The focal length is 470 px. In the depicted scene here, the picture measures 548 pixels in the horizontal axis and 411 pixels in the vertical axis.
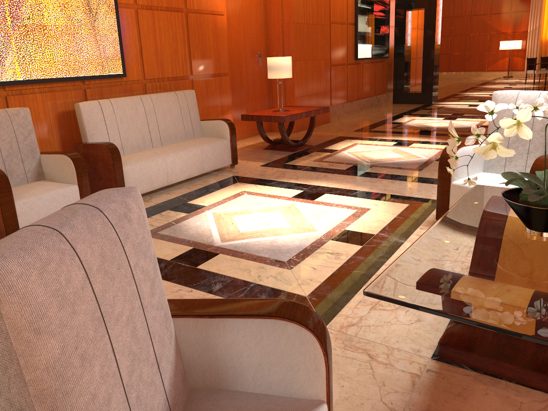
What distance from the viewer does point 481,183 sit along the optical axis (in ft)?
10.8

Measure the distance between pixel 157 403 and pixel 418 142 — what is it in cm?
629

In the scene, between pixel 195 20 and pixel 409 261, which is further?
pixel 195 20

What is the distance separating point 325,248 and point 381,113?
24.9ft

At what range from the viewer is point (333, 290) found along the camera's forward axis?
2.65 metres

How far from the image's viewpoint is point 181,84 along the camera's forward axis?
232 inches

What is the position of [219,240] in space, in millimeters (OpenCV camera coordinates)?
(-401, 391, 3465)

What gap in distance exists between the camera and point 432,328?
7.38ft

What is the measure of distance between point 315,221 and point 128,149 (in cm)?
220

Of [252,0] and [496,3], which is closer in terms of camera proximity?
[252,0]

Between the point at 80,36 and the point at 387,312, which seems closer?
the point at 387,312

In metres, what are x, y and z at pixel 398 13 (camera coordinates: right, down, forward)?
(2.99, -4.17, 11.41)

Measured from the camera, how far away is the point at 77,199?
3.80 metres

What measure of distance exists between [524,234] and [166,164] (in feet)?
11.4

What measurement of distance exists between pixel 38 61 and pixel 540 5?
20.9 meters

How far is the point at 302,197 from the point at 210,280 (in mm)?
1778

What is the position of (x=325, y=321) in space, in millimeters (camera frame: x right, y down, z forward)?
(256, 668, 2349)

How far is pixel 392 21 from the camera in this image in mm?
11831

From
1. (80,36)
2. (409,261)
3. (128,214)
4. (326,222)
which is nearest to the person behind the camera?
(128,214)

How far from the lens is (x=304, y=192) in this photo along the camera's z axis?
458 cm

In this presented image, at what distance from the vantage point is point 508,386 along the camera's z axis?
1846 millimetres

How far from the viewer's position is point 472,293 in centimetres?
157

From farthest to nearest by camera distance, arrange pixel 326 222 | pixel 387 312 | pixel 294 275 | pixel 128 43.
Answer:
pixel 128 43
pixel 326 222
pixel 294 275
pixel 387 312
